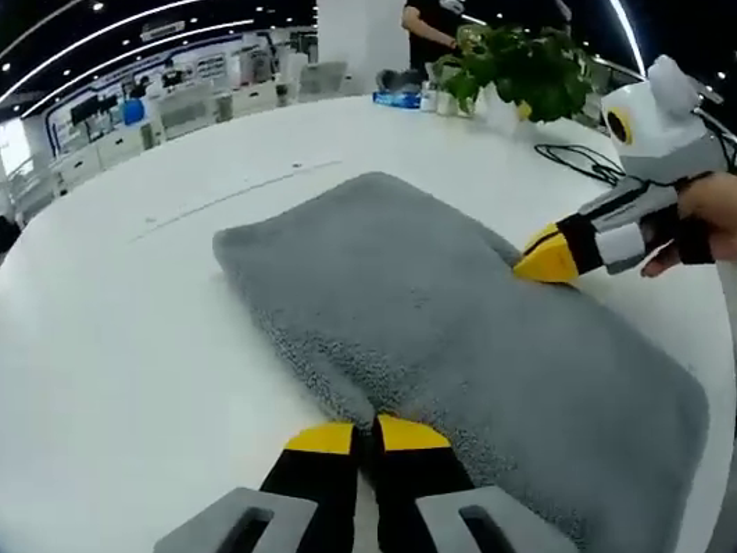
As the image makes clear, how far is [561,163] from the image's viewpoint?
1.489ft

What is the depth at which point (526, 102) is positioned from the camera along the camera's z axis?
46.8 cm

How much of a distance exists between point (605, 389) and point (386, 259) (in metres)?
0.155

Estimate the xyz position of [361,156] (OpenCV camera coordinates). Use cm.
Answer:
(-1.1, -16.9, 39.0)

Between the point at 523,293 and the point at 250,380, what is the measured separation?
16.9 centimetres

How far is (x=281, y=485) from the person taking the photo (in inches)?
2.38

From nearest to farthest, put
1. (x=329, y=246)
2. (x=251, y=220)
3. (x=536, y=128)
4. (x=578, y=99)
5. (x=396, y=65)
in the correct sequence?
(x=329, y=246), (x=251, y=220), (x=578, y=99), (x=536, y=128), (x=396, y=65)

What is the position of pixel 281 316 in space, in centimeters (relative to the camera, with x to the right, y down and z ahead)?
(-4.6, 2.0, 14.9)

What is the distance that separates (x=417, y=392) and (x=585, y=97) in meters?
0.683

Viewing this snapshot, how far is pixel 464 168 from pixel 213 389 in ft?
1.234

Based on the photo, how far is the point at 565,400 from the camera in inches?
4.41

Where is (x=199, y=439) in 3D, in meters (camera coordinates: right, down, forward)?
(-0.086, 0.080, 0.112)

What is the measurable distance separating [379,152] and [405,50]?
2.875m

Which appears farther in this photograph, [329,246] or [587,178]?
[587,178]

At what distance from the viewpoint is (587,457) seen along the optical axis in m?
0.089

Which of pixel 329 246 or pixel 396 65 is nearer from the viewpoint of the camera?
pixel 329 246

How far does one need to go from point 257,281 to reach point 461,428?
136 mm

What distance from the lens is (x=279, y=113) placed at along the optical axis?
0.715 m

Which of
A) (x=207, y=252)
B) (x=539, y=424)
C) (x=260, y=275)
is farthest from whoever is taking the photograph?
(x=207, y=252)

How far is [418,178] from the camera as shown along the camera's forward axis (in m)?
0.330

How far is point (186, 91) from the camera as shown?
1.721 metres

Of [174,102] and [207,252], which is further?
[174,102]

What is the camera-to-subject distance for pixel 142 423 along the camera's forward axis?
0.367ft
